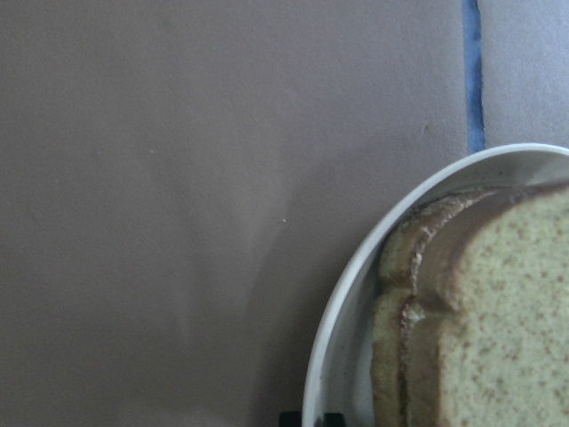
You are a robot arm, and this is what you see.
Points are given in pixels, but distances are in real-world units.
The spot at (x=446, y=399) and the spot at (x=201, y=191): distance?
10.1 cm.
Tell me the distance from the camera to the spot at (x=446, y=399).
11.7 cm.
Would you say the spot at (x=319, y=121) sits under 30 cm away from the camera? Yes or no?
Yes.
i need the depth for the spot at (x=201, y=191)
14.7 cm.
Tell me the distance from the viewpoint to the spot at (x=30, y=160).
12.8 cm.
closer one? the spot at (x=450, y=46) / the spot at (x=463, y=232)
The spot at (x=463, y=232).
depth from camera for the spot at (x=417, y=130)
17.6 cm.
